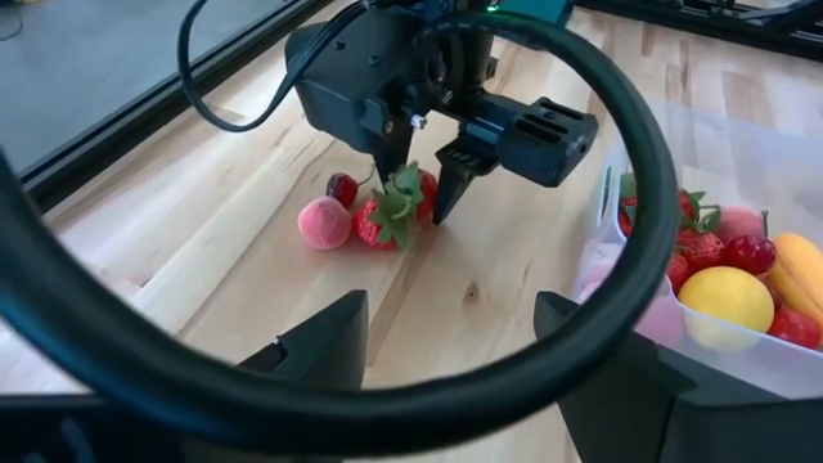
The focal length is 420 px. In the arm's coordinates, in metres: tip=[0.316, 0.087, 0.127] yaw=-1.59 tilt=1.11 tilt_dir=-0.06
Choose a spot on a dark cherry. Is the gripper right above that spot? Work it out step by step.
Dark cherry: pixel (343, 189)
Where the gripper would land: (417, 451)
Offset right in the image: about -0.051 m
Offset up in the image: about 0.155 m
Image right, in the arm's axes = (cos(yaw), sin(yaw)) = (cos(-1.59), sin(-1.59)) = (-0.019, -1.000)
Image up, in the arm's axes = (-sin(yaw), cos(yaw)) = (1.000, -0.019)
Move = offset right * image right + offset up * image up = -0.051 * (-0.019, -1.000) + 0.155 * (1.000, -0.019) = (0.156, 0.048) m
New position = tip + move = (0.316, 0.087) + (0.156, 0.048) = (0.472, 0.135) m
Distance to move = sqrt(0.156^2 + 0.048^2) = 0.163 m
Lined up (within 0.02 m)? 0.163 >= 0.02, so no
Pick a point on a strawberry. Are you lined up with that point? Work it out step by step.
Strawberry: pixel (383, 220)
Where the gripper would land: (417, 451)
Offset right in the image: about -0.022 m
Offset up in the image: about 0.125 m
Image right, in the arm's axes = (cos(yaw), sin(yaw)) = (cos(-1.59), sin(-1.59)) = (-0.019, -1.000)
Image up, in the arm's axes = (-sin(yaw), cos(yaw)) = (1.000, -0.019)
Move = offset right * image right + offset up * image up = -0.022 * (-0.019, -1.000) + 0.125 * (1.000, -0.019) = (0.125, 0.020) m
New position = tip + move = (0.316, 0.087) + (0.125, 0.020) = (0.441, 0.107) m
Distance to move = sqrt(0.125^2 + 0.020^2) = 0.127 m
Lined up (within 0.02 m)? 0.127 >= 0.02, so no
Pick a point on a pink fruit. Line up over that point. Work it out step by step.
Pink fruit: pixel (325, 221)
Where the gripper would land: (417, 451)
Offset right in the image: about -0.058 m
Offset up in the image: about 0.122 m
Image right, in the arm's axes = (cos(yaw), sin(yaw)) = (cos(-1.59), sin(-1.59)) = (-0.019, -1.000)
Image up, in the arm's axes = (-sin(yaw), cos(yaw)) = (1.000, -0.019)
Move = offset right * image right + offset up * image up = -0.058 * (-0.019, -1.000) + 0.122 * (1.000, -0.019) = (0.123, 0.056) m
New position = tip + move = (0.316, 0.087) + (0.123, 0.056) = (0.439, 0.143) m
Distance to move = sqrt(0.123^2 + 0.056^2) = 0.135 m
Lined up to begin with (within 0.02 m)? 0.135 >= 0.02, so no
